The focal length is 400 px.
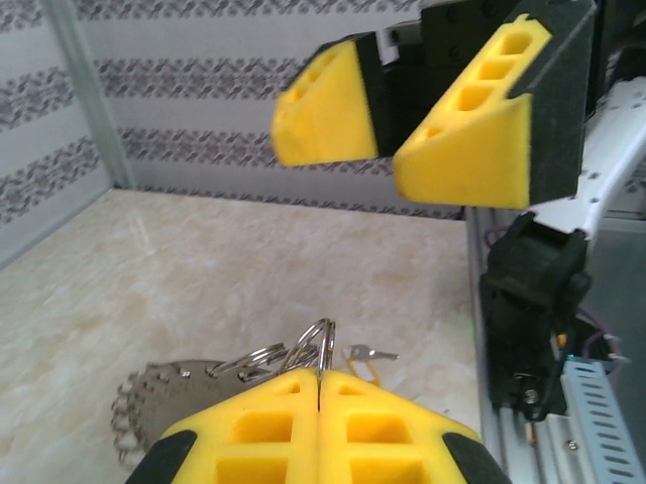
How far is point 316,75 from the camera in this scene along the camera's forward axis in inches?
7.19

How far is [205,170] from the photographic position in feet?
2.720

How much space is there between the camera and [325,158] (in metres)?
0.185

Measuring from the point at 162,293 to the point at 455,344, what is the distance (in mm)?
393

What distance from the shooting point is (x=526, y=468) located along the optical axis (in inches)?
13.61

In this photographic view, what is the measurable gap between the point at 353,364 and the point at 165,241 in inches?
15.44

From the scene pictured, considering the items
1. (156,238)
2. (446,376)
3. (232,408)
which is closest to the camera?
(232,408)

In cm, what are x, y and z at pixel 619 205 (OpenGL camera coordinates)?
(49.2, 6.5, -63.7)

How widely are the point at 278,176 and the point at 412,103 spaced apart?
610 mm

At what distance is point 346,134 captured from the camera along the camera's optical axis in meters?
0.189

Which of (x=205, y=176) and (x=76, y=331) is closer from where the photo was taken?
(x=76, y=331)

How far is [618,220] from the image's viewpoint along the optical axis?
2.067ft

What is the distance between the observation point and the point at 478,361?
1.432 feet

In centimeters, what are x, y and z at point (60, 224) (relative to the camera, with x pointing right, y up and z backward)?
(-47.8, 3.9, -73.4)

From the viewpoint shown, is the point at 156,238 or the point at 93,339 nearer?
the point at 93,339

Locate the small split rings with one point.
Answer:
[306, 345]

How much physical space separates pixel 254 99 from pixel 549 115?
0.666 m

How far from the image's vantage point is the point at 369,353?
454 millimetres
